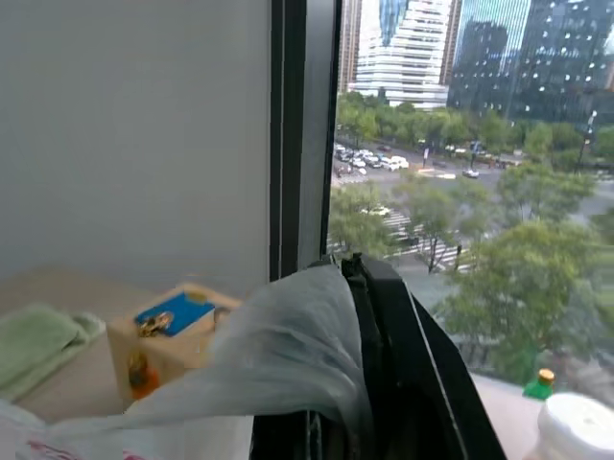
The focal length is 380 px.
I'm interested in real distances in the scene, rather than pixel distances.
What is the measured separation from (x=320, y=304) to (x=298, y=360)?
11 millimetres

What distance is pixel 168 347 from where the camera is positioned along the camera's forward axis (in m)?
0.332

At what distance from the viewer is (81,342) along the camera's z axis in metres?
0.495

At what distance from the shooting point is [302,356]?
0.063m

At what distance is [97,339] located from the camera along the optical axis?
516 millimetres

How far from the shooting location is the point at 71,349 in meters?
0.477

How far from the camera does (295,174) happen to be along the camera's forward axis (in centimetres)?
71.9

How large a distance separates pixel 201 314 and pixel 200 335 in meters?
0.038

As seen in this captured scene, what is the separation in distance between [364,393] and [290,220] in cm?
70.1

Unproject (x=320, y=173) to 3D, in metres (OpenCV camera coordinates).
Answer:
(0.038, -0.115, 0.772)

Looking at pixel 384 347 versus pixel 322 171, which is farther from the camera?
pixel 322 171

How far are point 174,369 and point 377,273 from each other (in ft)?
0.971

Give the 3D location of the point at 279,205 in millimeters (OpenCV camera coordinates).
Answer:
(-45, -50, 765)

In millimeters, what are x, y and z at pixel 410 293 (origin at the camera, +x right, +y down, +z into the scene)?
(21, 13, 75)

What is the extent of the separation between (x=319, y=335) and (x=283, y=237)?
0.707 m

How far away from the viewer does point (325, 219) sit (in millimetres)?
824

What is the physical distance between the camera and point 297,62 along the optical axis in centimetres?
65.0

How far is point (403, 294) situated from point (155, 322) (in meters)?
0.340

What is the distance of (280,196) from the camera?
761mm

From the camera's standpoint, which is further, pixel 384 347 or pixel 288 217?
pixel 288 217
